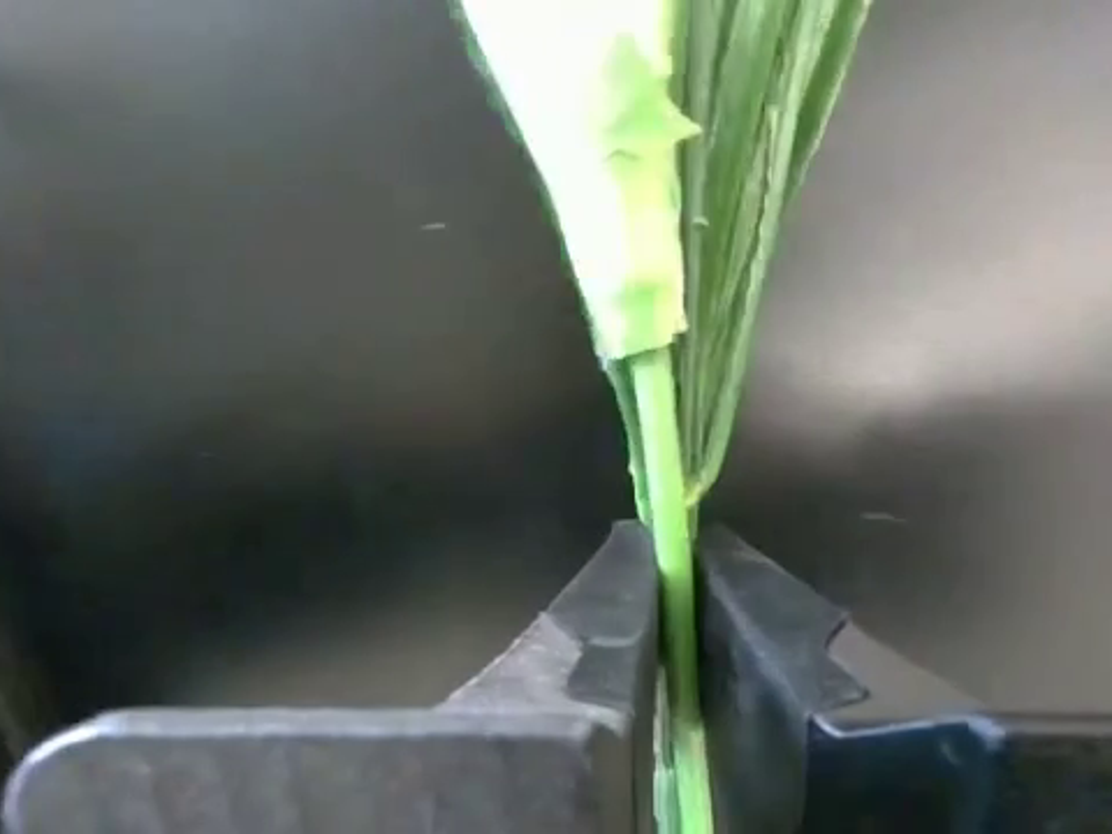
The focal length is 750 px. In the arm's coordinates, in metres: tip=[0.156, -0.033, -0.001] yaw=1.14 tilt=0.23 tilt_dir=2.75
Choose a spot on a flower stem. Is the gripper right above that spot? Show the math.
Flower stem: at (656, 464)
Going straight down, the gripper lands at: (668, 534)
Gap right in the image ≈ -0.004 m
Gap up in the image ≈ 0.018 m
Image right, in the arm's axes = (cos(yaw), sin(yaw)) = (cos(1.14), sin(1.14)) = (0.418, 0.909)
Image up, in the arm's axes = (-sin(yaw), cos(yaw)) = (-0.909, 0.418)
Move = gap right × image right + gap up × image up = -0.004 × (0.418, 0.909) + 0.018 × (-0.909, 0.418) = (-0.018, 0.004) m
New position = tip + move = (0.156, -0.033) + (-0.018, 0.004) = (0.138, -0.029) m
Distance to move = √((-0.018)² + 0.004²) = 0.018 m
Lined up (within 0.02 m)? 0.018 < 0.02, so yes
